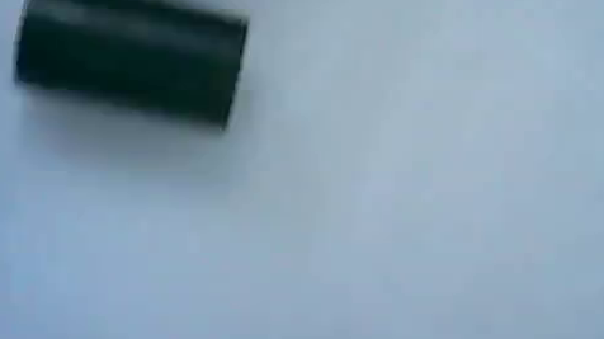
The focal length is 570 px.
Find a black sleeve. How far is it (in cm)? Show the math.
Pixel: (131, 52)
Edge pixels: (19, 24), (238, 73)
Apparent size = sqrt((238 - 19)^2 + (73 - 24)^2) = 224 px
True size ≈ 4.1 cm
Depth = focal length * true size / apparent size = 570 * 4.1 / 224 = 10.4 cm
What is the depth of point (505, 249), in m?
0.160
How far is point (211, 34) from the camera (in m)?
0.112
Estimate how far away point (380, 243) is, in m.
0.154
